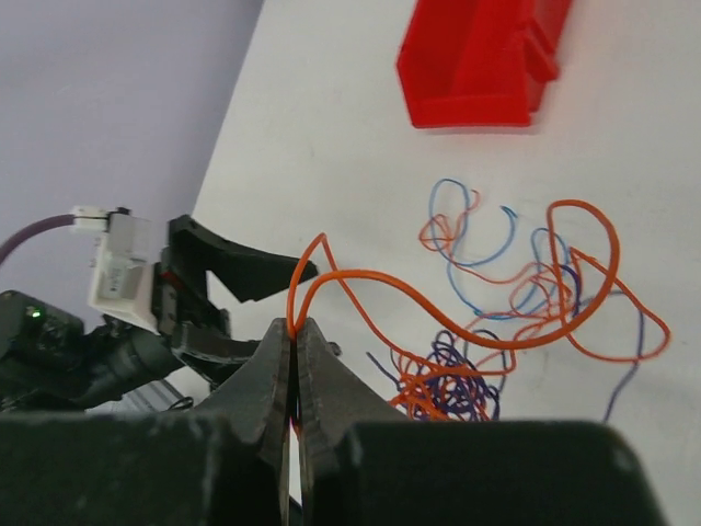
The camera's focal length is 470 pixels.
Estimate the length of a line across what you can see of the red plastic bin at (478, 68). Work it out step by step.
Actual span ~ 13.3 cm
Edges: (397, 64), (556, 64)
Span in the image = 556 - 397 = 159 px
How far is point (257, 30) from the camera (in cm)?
80.4
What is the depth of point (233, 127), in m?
0.781
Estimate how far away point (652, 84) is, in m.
0.354
